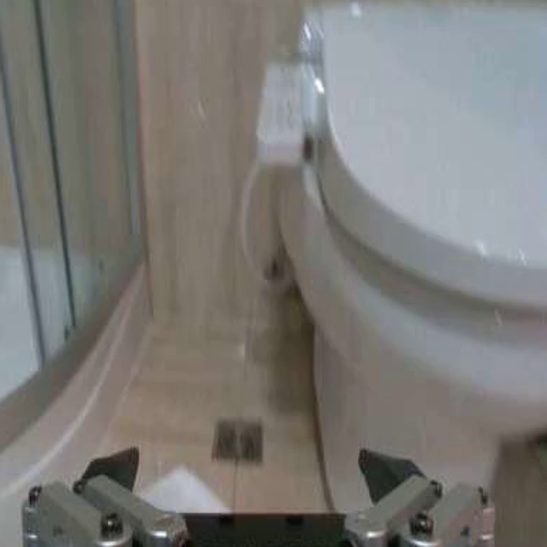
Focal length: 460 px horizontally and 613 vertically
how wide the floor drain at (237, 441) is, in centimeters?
Roughly 10 centimeters
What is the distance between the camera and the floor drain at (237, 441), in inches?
Roughly 36 inches
